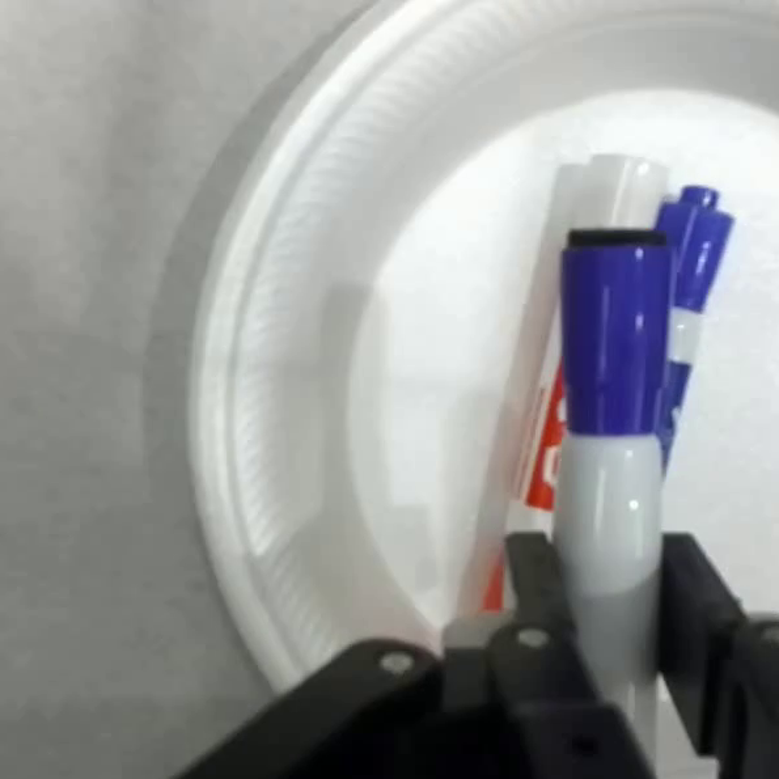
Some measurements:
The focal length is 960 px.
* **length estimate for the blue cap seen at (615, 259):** 3 cm.
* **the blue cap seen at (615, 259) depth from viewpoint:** 14 cm.
